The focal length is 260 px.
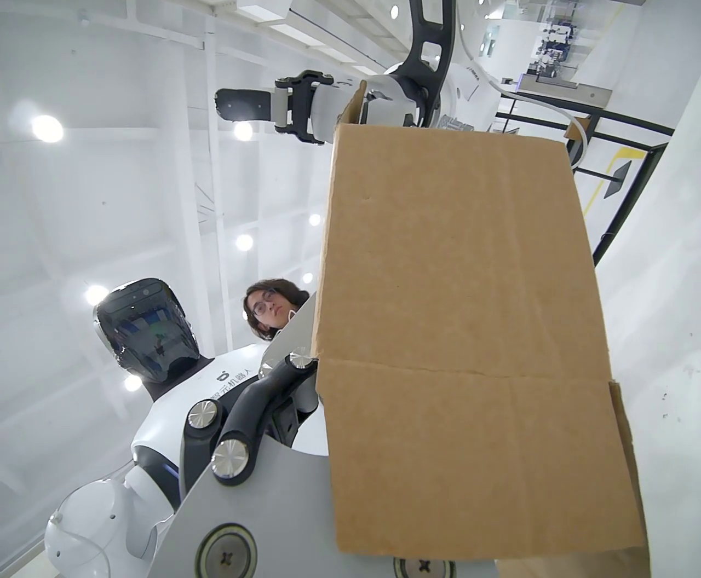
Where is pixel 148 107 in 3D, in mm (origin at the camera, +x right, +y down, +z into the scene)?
(-1779, -1726, 2436)

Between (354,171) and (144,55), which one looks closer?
(354,171)

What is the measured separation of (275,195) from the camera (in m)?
3.891

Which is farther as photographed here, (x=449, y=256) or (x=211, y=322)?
(x=211, y=322)

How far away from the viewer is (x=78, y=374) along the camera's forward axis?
300.6 centimetres

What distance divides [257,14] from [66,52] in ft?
5.987

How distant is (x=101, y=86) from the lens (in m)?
2.135

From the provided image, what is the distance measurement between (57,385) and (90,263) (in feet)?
4.977

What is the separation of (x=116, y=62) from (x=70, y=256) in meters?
1.870

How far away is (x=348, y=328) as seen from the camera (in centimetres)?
6.2

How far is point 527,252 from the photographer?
0.217ft

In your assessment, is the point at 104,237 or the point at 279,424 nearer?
the point at 279,424

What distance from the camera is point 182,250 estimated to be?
129.93 inches

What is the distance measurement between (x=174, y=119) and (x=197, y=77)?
20.74 inches

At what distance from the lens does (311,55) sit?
3.472m

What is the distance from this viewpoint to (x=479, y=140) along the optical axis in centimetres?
7.8

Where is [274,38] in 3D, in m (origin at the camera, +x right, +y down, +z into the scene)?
(-0.704, -3.037, 3.038)

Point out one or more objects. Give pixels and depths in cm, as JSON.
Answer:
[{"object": "broad carton panel", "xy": [460, 274], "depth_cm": 6.4}]
